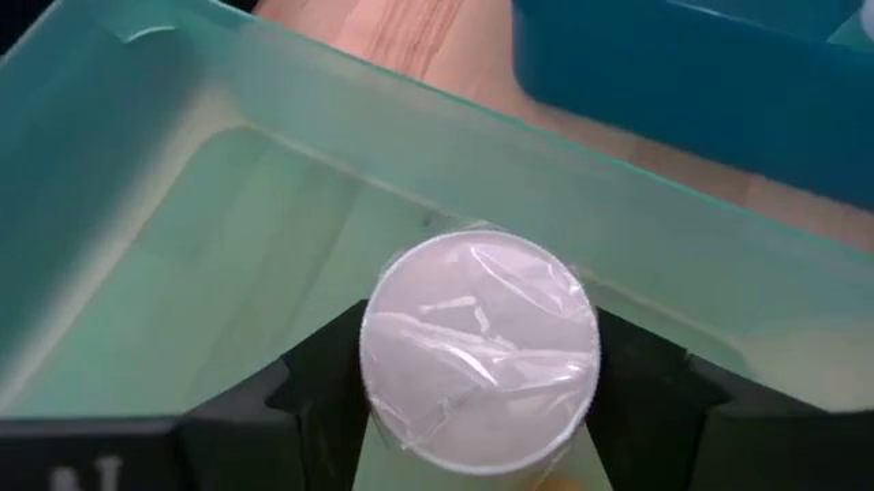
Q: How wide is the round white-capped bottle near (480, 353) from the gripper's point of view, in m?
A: Approximately 0.044 metres
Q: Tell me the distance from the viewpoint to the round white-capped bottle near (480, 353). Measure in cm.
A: Approximately 8.1 centimetres
